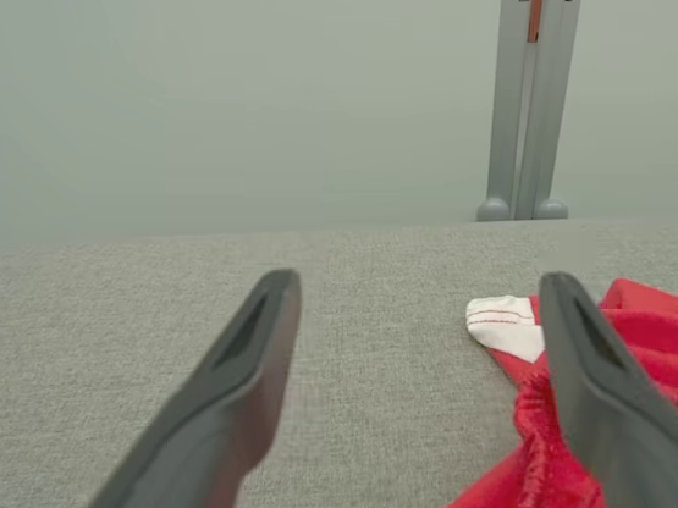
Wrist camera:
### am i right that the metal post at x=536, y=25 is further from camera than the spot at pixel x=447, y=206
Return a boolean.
False

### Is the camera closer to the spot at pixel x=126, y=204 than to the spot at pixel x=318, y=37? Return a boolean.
False

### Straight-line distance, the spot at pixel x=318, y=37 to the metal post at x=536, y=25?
~9.0 inches

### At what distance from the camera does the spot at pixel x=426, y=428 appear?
~9.2 inches

